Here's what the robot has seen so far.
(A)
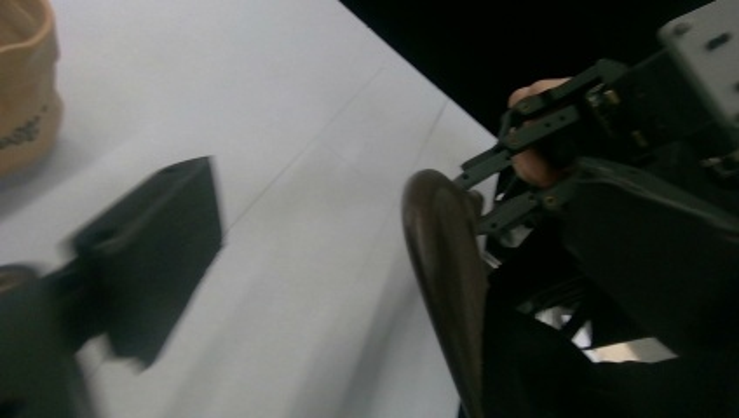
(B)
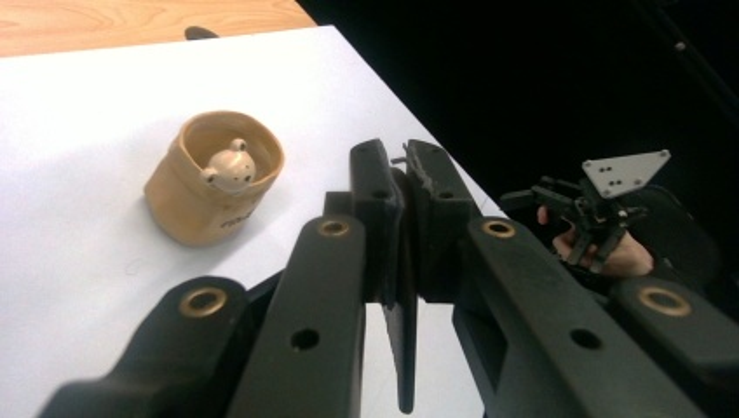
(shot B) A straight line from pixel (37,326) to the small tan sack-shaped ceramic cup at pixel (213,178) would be 0.129 meters long.
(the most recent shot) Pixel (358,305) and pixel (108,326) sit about 0.241 meters from each other.
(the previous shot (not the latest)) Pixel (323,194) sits 0.301 meters from the camera.
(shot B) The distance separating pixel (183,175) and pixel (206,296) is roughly 0.208 meters.
